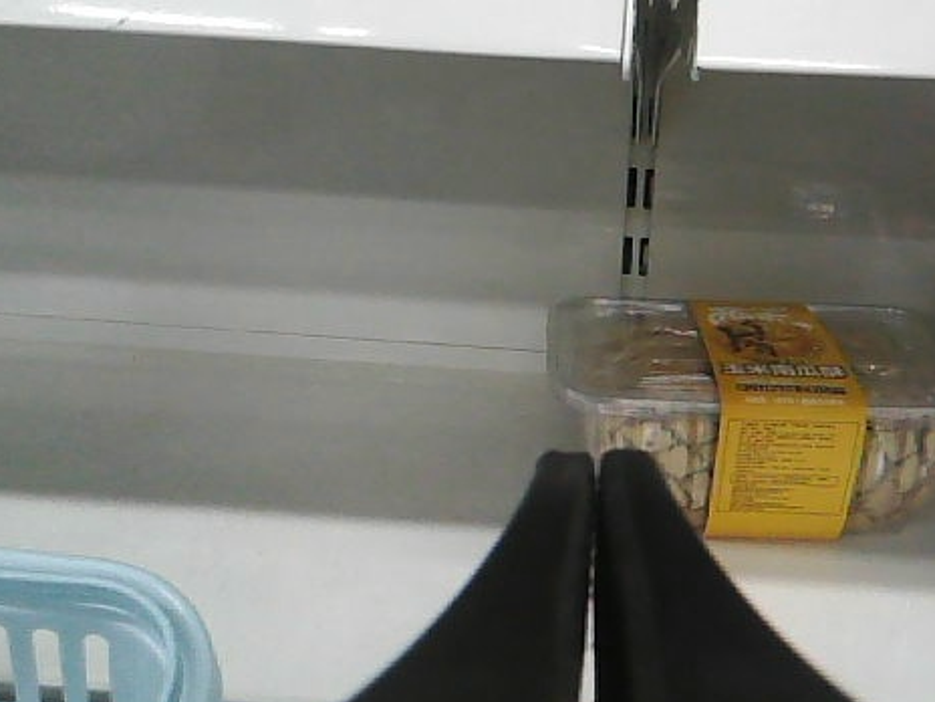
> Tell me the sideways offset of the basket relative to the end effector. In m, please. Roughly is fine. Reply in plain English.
Something like 0.17 m left.
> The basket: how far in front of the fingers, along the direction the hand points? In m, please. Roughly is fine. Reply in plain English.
Roughly 0.16 m.
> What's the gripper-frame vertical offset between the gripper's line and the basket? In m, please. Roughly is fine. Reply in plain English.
Offset is 0.17 m down.
